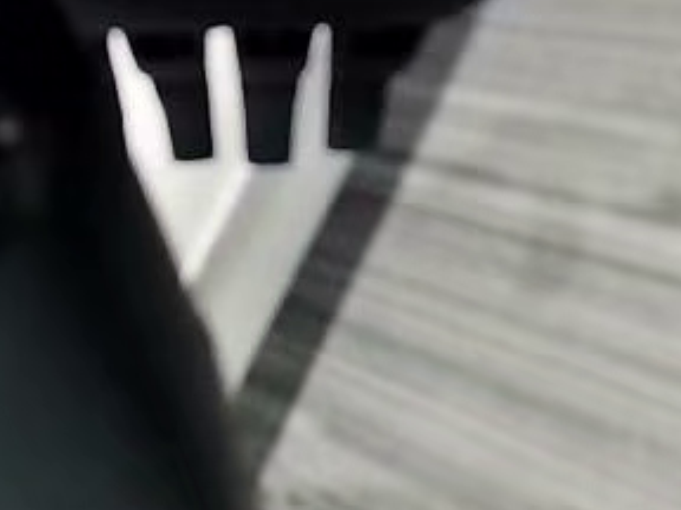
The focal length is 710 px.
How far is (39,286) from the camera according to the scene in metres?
0.059

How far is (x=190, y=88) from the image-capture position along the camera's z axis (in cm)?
11.2

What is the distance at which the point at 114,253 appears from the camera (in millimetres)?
65

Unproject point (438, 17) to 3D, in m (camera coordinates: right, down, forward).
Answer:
(0.010, -0.026, 0.077)

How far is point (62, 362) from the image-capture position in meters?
0.063

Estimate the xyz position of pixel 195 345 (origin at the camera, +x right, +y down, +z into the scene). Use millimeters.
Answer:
(-16, 10, 80)

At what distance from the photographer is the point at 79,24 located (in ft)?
0.205

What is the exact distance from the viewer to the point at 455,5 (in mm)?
74

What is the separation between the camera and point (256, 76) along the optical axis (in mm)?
113

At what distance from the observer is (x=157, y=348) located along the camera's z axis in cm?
7.2

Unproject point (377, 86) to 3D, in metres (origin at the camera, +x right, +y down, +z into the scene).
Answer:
(0.006, -0.028, 0.118)

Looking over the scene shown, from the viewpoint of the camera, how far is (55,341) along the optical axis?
0.062 metres
